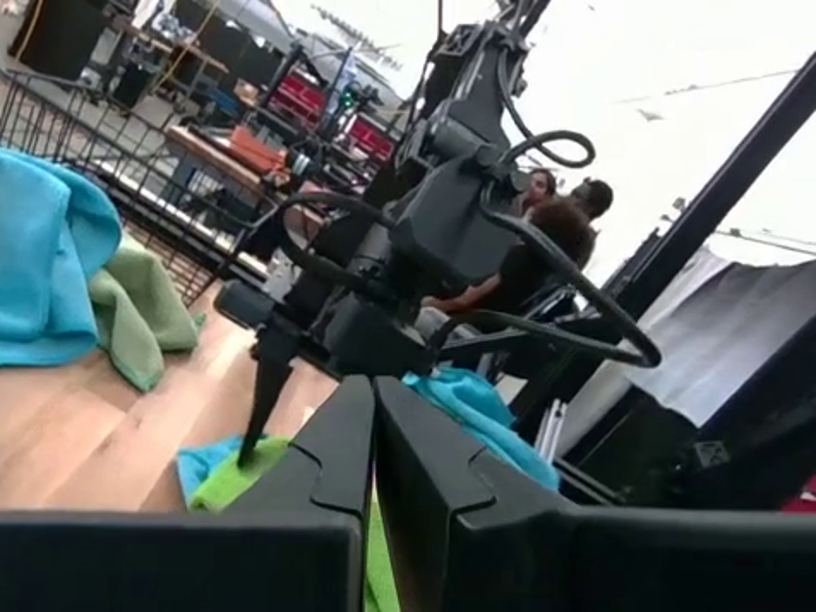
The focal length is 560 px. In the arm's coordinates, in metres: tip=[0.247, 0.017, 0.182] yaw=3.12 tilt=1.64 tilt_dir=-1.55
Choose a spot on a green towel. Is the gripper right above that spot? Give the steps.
Green towel: at (213, 491)
Spot straight below the gripper: below the picture
Error right in the picture ≈ 0.012 m
Error up in the picture ≈ 0.193 m
Picture right, in the arm's axes = (cos(yaw), sin(yaw)) = (cos(3.12), sin(3.12)) = (-1.000, 0.022)
Picture up, in the arm's axes = (-sin(yaw), cos(yaw)) = (-0.022, -1.000)
Move = error right × picture right + error up × picture up = 0.012 × (-1.000, 0.022) + 0.193 × (-0.022, -1.000) = (-0.016, -0.193) m
Target = tip + move = (0.247, 0.017) + (-0.016, -0.193) = (0.231, -0.176) m
Length of the move = √((-0.016)² + (-0.193)²) = 0.194 m
Lined up (within 0.02 m)? 0.194 ≥ 0.02, so no
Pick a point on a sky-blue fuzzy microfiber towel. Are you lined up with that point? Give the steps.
Sky-blue fuzzy microfiber towel: at (16, 218)
Spot straight below the gripper: below the picture
Error right in the picture ≈ -0.199 m
Error up in the picture ≈ 0.296 m
Picture right, in the arm's axes = (cos(yaw), sin(yaw)) = (cos(3.12), sin(3.12)) = (-1.000, 0.022)
Picture up, in the arm's axes = (-sin(yaw), cos(yaw)) = (-0.022, -1.000)
Move = error right × picture right + error up × picture up = -0.199 × (-1.000, 0.022) + 0.296 × (-0.022, -1.000) = (0.192, -0.300) m
Target = tip + move = (0.247, 0.017) + (0.192, -0.300) = (0.439, -0.283) m
Length of the move = √(0.192² + (-0.300)²) = 0.356 m
Lined up (within 0.02 m)? 0.356 ≥ 0.02, so no
